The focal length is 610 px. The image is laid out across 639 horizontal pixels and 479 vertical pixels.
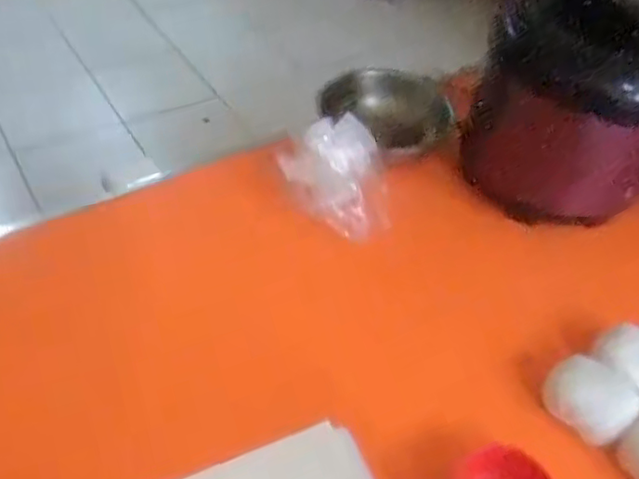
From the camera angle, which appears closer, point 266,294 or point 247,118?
point 266,294

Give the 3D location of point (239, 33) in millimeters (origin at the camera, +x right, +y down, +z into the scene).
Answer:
(-335, -858, 2532)

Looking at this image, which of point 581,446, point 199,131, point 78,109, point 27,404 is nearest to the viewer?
point 581,446

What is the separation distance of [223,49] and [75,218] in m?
1.905

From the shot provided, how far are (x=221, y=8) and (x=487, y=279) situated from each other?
7.069 ft

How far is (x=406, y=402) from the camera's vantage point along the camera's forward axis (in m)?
0.724

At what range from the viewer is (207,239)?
830mm

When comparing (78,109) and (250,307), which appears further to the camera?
(78,109)

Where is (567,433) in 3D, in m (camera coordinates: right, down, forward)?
(0.253, 0.198, 0.619)

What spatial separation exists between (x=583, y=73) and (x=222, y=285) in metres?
0.655

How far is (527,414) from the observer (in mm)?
647

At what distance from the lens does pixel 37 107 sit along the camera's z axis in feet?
7.615

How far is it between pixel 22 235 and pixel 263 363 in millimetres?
355

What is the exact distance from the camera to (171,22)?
2559 millimetres

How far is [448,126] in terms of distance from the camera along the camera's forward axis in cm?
87.1

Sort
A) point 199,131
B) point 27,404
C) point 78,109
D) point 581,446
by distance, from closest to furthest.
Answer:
point 581,446 < point 27,404 < point 78,109 < point 199,131

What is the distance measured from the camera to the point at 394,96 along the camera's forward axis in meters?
0.886

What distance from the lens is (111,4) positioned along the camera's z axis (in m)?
2.570

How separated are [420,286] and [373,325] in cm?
8.0

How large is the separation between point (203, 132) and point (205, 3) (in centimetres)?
52.9

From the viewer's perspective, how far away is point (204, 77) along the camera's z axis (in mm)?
2568

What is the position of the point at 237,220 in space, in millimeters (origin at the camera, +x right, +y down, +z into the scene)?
(-112, -26, 826)

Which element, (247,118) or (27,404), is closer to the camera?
(27,404)
